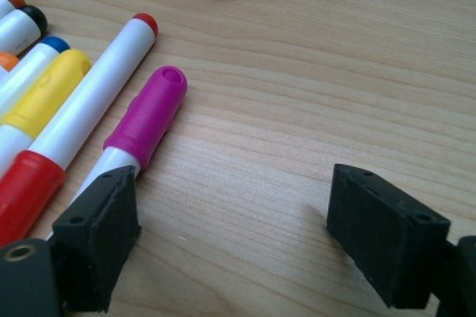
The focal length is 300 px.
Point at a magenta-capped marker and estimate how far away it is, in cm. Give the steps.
Pixel: (130, 145)
Endpoints: (116, 126), (155, 148)
Span in pixels = sqrt((155 - 116)**2 + (148 - 126)**2) = 45 px
True span ~ 1.7 cm
Distance = focal length * true span / span in pixels = 300 * 1.7 / 45 = 11.3 cm
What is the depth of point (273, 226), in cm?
10.6
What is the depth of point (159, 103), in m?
0.12
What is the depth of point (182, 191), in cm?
11.3
